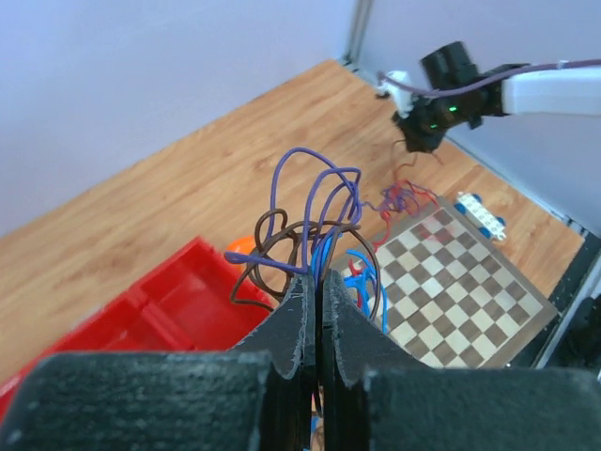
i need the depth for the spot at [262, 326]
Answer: The depth is 9.3 centimetres.
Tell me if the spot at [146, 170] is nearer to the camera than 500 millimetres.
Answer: no
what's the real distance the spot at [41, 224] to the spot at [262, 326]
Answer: Roughly 71.5 centimetres in a straight line.
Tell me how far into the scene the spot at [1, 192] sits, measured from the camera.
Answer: 61.0 centimetres or so.
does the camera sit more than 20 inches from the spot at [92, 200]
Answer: yes
